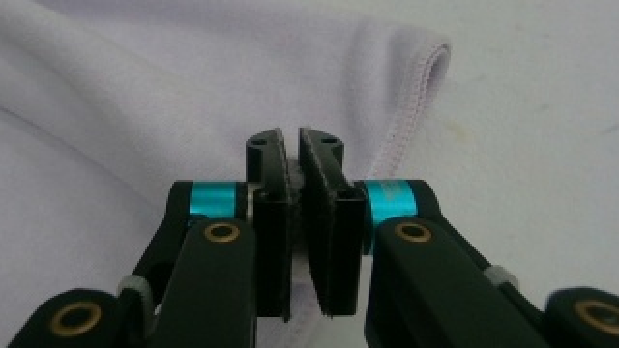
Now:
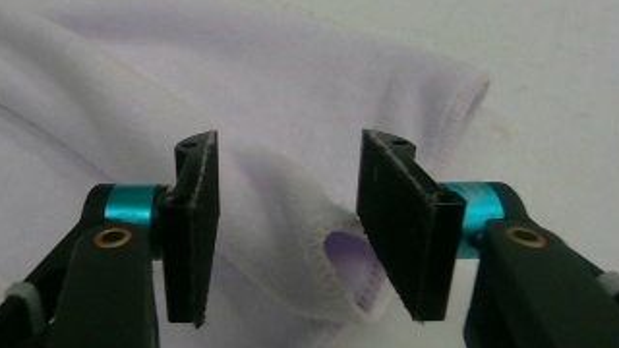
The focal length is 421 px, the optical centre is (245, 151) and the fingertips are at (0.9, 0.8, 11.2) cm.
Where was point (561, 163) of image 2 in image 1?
[522, 164]
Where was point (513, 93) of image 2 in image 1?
[469, 85]
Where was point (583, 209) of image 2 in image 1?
[545, 218]
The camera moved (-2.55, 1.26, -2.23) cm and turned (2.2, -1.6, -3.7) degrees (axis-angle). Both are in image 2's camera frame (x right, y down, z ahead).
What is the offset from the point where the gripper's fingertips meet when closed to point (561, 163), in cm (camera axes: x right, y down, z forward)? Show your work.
Match in image 1: (522, 164)
Lens distortion: small
Without the rotation = (522, 164) rotated by (-2.2, 1.6, 3.7) degrees = (538, 199)
Parallax in y = 199 - 163 = 36 px
Pixels from centre = 199 - 151 = 48 px
Depth = (focal length · move down - pixels from centre · move ahead) / parallax = (421 · 1.26 - 48 · (-2.23)) / 36 = (530.46 - (-107.04)) / 36 = 637.5 / 36 = 17.7 cm
Right of the camera = (x - centre x) · depth / focal length = (561 - 245) · 17.7 / 421 = 13.3 cm
Down from the camera = (y - centre y) · depth / focal length = (163 - 151) · 17.7 / 421 = 0.5 cm
From the fingertips = (right, down, depth) - fingertips = (13.3, 0.5, 17.7) - (0.9, 0.8, 11.2) = (12.4, -0.3, 6.5) cm
Would the fingertips close on that exact spot? no
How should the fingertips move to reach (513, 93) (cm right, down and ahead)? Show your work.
Match in image 1: (469, 85)
Lens distortion: small
Without the rotation = (469, 85) rotated by (-2.2, 1.6, 3.7) degrees = (487, 116)
Parallax in x = 487 - 513 = -26 px
Pixels from centre = 487 - 245 = 242 px
Depth = (focal length · move right - pixels from centre · move ahead) / parallax = (421 · (-2.55) - 242 · (-2.23)) / (-26) = (-1073.55 - (-539.66)) / (-26) = -533.89 / (-26) = 20.5 cm
Right of the camera = (x - centre x) · depth / focal length = (513 - 245) · 20.5 / 421 = 13.0 cm
Down from the camera = (y - centre y) · depth / focal length = (93 - 151) · 20.5 / 421 = -2.8 cm
From the fingertips = (right, down, depth) - fingertips = (13.0, -2.8, 20.5) - (0.9, 0.8, 11.2) = (12.1, -3.6, 9.3) cm
Would the fingertips close on that exact spot? no
